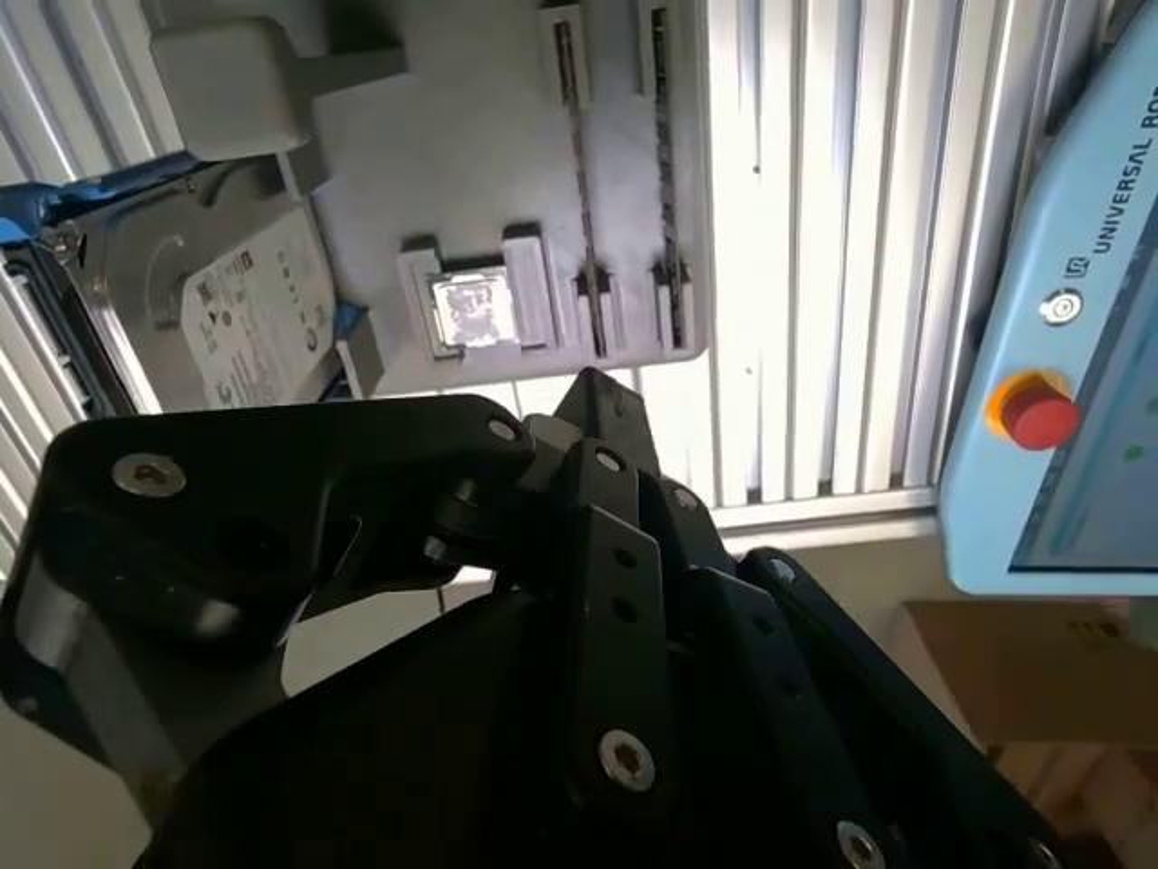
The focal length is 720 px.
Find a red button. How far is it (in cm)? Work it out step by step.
Position in the image: (1039, 417)
Endpoints: (1014, 391), (1065, 443)
Size in pixels = √((1065 − 1014)² + (443 − 391)²) = 73 px
Real size ≈ 3.2 cm
Depth = focal length × real size / size in pixels = 720 × 3.2 / 73 = 31.6 cm
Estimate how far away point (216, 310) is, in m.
0.24
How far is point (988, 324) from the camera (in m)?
0.33
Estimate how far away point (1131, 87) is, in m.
0.27
